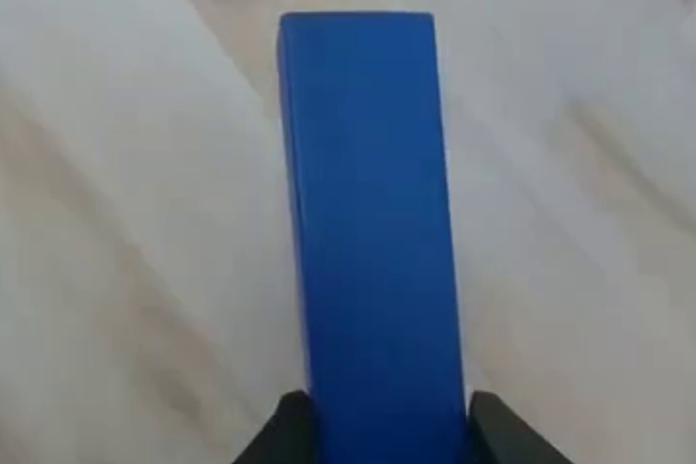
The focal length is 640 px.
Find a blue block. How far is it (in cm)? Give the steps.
Location: (357, 57)
Endpoints: (298, 253), (450, 240)
Size in the image = √((450 − 298)² + (253 − 240)²) = 153 px
Physical size ≈ 2.2 cm
Distance from the camera = focal length × physical size / size in the image = 640 × 2.2 / 153 = 9.2 cm
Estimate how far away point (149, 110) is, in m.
0.143
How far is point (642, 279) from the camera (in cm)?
13.2
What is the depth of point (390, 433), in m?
0.091
